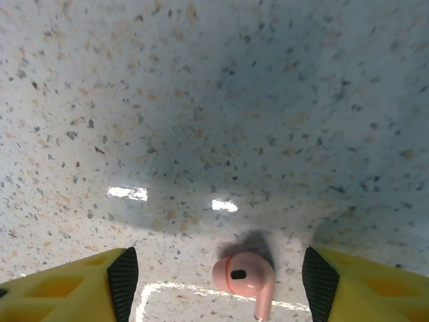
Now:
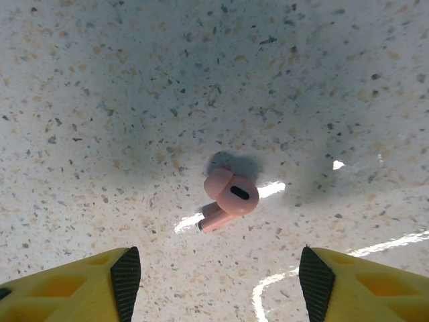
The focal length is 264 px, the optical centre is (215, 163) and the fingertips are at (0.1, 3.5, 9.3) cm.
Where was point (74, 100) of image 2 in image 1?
[121, 118]
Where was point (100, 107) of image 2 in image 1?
[144, 140]
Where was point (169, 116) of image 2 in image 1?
[206, 189]
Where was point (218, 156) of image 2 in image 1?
[227, 245]
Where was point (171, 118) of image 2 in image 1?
[207, 192]
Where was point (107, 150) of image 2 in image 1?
[124, 178]
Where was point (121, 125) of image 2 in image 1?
[154, 167]
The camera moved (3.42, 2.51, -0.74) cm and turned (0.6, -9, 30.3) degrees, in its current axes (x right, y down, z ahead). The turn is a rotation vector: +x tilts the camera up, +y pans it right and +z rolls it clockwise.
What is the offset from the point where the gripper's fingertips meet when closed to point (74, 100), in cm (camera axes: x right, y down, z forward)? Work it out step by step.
Match in image 1: (121, 118)
Lens distortion: small
Corrected for the turn = (121, 118) rotated by (-0.6, 9, -30.3) degrees = (155, 163)
Disparity in x = 155 - 74 = 81 px
Pixels from centre = 155 - 215 = -60 px
Depth = (focal length × move right - pixels from centre × move ahead) / disparity = (264 × 3.42 - (-60) × (-0.74)) / 81 = (902.88 - 44.4) / 81 = 858.48 / 81 = 10.6 cm
Right of the camera ≈ -5.8 cm
Down from the camera ≈ -2.6 cm
From the fingertips = (right, down, depth) - fingertips = (-5.8, -2.6, 10.6) - (0.1, 3.5, 9.3) = (-5.9, -6.1, 1.3) cm
Is that point where the fingertips would close? no
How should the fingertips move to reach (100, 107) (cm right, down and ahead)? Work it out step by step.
Match in image 1: (144, 140)
Lens distortion: small
Corrected for the turn = (144, 140) rotated by (-0.6, 9, -30.3) degrees = (184, 171)
Disparity in x = 184 - 100 = 84 px
Pixels from centre = 184 - 215 = -31 px
Depth = (focal length × move right - pixels from centre × move ahead) / disparity = (264 × 3.42 - (-31) × (-0.74)) / 84 = (902.88 - 22.94) / 84 = 879.94 / 84 = 10.5 cm
Right of the camera = (x - centre x) × depth / focal length = (100 - 215) × 10.5 / 264 = -4.6 cm
Down from the camera = (y - centre y) × depth / focal length = (107 - 163) × 10.5 / 264 = -2.2 cm
From the fingertips = (right, down, depth) - fingertips = (-4.6, -2.2, 10.5) - (0.1, 3.5, 9.3) = (-4.7, -5.7, 1.2) cm
Is that point where the fingertips would close? no
